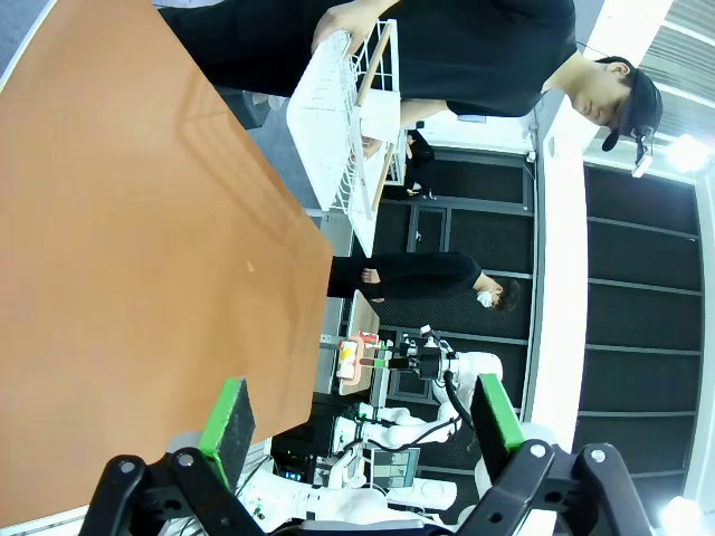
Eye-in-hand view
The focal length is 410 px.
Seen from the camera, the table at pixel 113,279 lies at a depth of 40 cm.
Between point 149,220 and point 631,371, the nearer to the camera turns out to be point 149,220.
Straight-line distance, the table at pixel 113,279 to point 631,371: 379 cm.
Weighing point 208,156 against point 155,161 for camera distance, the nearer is point 155,161.
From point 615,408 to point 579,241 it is 152 cm.
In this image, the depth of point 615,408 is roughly 289 cm.
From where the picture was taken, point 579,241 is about 324 cm away.
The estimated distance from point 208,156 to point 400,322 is 301 cm.
